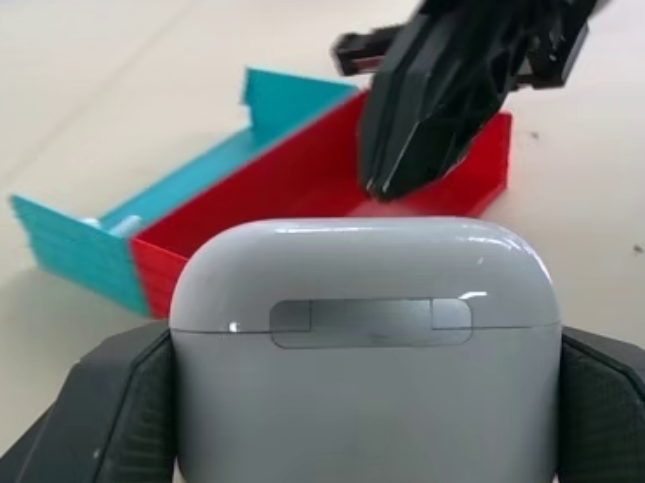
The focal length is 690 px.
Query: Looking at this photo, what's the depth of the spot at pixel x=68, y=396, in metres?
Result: 0.073 metres from the camera.
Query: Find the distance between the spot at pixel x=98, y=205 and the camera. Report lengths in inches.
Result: About 13.7 inches from the camera.
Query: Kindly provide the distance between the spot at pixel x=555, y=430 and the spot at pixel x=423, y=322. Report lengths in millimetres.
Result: Best guess: 24 millimetres.
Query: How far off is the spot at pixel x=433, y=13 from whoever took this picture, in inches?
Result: Estimated at 7.7 inches.
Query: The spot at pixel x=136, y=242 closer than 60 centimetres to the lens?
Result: Yes
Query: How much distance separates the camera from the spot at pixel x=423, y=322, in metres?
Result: Roughly 0.086 metres from the viewpoint.
